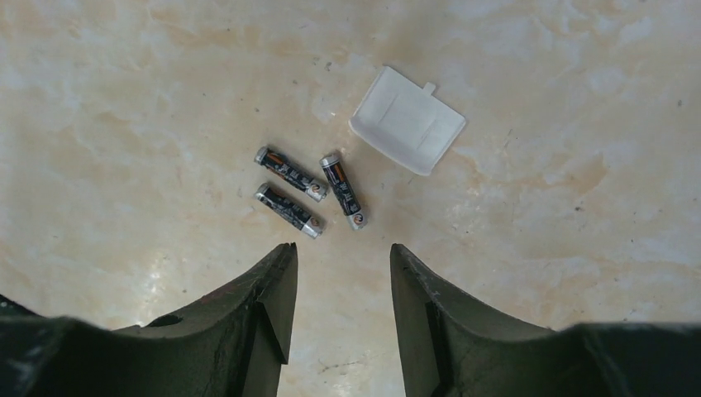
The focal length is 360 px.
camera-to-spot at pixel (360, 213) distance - 194 mm
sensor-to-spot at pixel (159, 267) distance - 237 mm
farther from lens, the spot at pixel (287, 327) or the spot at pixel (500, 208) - the spot at pixel (500, 208)
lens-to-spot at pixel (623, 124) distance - 164 mm
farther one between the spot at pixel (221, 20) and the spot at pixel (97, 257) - the spot at pixel (97, 257)
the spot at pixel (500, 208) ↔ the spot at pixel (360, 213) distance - 74 mm
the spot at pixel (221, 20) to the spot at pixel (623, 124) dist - 200 mm
